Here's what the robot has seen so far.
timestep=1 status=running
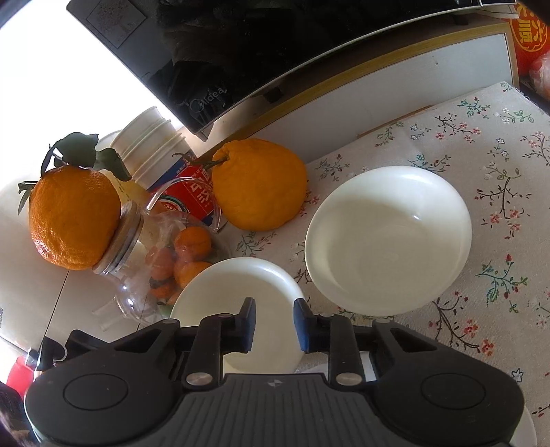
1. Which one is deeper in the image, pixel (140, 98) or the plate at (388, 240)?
pixel (140, 98)
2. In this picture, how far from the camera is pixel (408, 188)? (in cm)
16.7
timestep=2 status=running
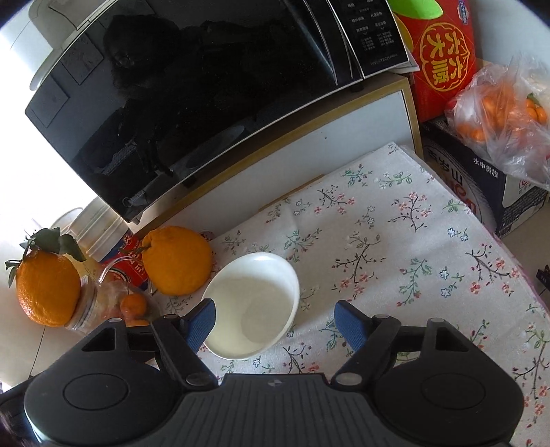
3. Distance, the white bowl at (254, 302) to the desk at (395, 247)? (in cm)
16.4
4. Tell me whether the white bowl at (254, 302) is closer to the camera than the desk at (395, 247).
No
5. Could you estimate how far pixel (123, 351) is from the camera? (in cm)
6.1
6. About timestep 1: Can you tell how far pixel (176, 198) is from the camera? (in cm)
28.0
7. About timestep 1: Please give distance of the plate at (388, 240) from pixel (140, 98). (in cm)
37.7
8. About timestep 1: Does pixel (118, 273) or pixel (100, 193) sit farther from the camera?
pixel (118, 273)
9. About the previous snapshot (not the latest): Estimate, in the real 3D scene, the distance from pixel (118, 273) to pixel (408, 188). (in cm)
25.9
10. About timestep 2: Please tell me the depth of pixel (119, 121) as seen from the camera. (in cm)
22.8
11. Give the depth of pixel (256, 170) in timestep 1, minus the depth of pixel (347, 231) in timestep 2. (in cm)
-6.1
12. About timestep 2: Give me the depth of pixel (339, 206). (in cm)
31.1
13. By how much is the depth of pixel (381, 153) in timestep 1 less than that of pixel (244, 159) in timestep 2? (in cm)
10.2
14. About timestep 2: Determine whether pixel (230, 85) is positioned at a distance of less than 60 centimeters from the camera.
Yes
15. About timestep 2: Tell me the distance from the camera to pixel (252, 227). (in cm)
36.2
